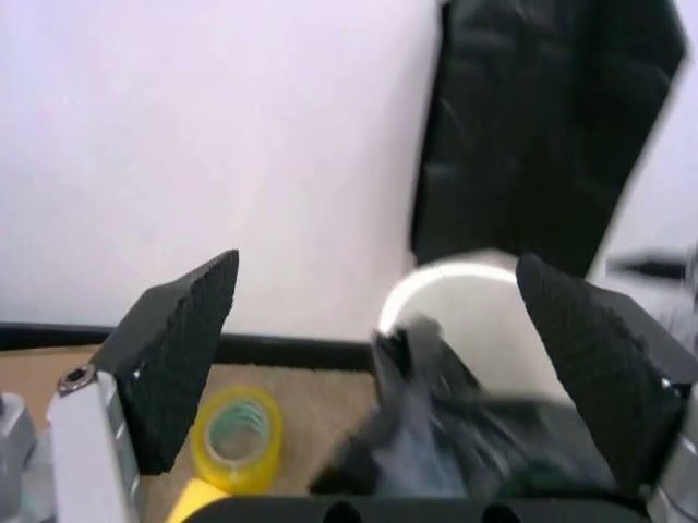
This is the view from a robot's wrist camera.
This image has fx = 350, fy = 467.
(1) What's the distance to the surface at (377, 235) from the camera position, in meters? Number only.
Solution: 0.547
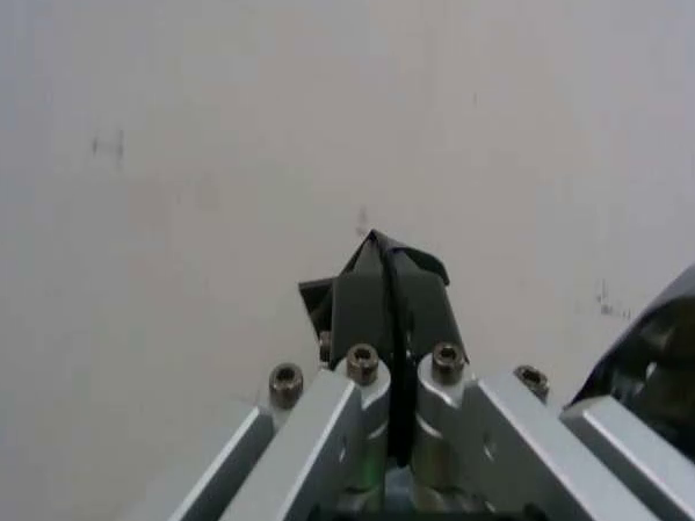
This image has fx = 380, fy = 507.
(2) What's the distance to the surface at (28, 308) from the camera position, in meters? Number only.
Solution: 0.324
